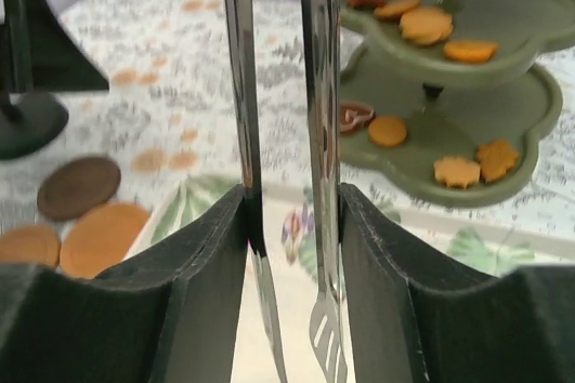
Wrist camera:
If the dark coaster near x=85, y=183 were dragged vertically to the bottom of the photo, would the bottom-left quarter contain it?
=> yes
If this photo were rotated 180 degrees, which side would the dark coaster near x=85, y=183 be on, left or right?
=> right
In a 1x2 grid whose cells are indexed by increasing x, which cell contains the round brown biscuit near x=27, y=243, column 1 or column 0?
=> column 0
